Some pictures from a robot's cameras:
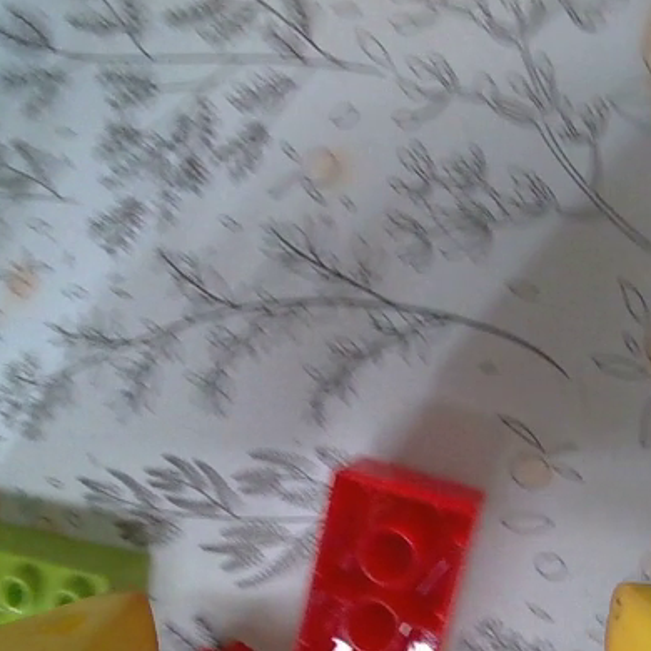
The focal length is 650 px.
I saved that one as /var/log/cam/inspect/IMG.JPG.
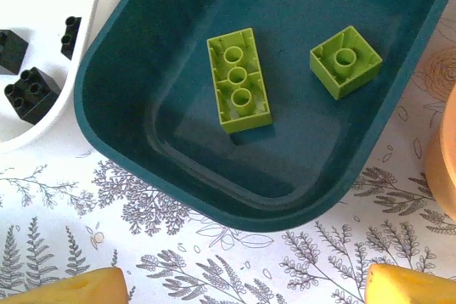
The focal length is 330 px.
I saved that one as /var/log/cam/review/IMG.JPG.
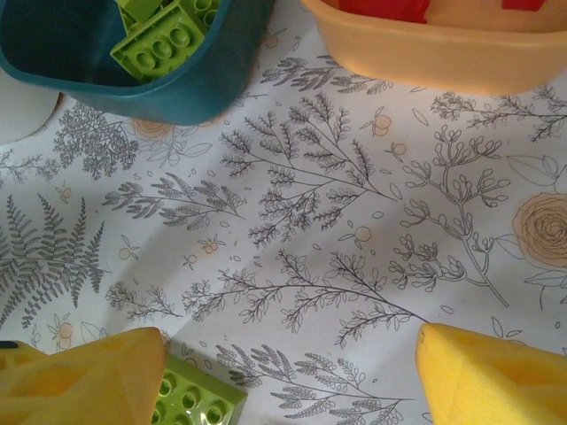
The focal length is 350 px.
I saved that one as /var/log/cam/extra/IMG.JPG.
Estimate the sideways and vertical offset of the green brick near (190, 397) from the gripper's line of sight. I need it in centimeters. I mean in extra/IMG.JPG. left: 5.2 cm, down: 9.7 cm
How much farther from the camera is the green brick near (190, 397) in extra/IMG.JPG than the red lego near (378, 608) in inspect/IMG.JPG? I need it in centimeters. 4.4 cm
